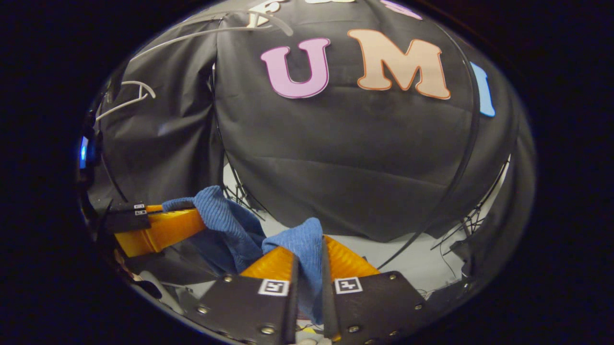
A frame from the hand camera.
So how far away from us is the spot at pixel column 225, row 179 in this picture? Use cm. Number only.
99.5
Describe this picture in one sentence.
A wide-angle view shows a gripper with orange fingers holding blue fabric in front of a dark cloth with colourful letters on it.
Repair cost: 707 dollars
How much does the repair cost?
707 dollars
Tell me the distance from the viewpoint to the blue garment at column 225, row 225. Use cm. Number only.
12.2
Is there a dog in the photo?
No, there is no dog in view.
Tell me if the spot at pixel column 354, row 213 is beyond 130 cm from the camera. (Y/N)
N
distance camera the spot at pixel column 243, row 170
Use cm. Number only.
87.6
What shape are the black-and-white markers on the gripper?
Roughly square
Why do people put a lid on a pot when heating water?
A lid keeps the heat in, so the water boils sooner.
